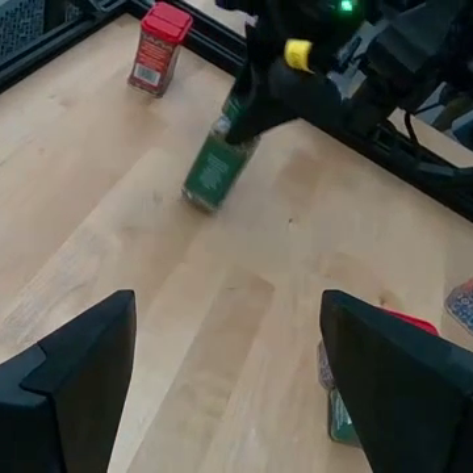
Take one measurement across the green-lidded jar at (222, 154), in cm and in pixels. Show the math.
Actual span ~ 4.2 cm
Opposite edges: (204, 144), (244, 166)
Apparent span = sqrt((244 - 204)**2 + (166 - 144)**2) = 46 px
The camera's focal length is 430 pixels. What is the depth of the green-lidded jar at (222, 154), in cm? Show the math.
Depth = focal length * actual span / apparent span = 430 * 4.2 / 46 = 39.3 cm
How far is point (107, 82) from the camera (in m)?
0.51
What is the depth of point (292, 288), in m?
0.43
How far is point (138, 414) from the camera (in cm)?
31.6
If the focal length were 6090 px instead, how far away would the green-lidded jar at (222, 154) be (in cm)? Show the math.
Depth = focal length * actual span / apparent span = 6090 * 4.2 / 46 = 556.0 cm
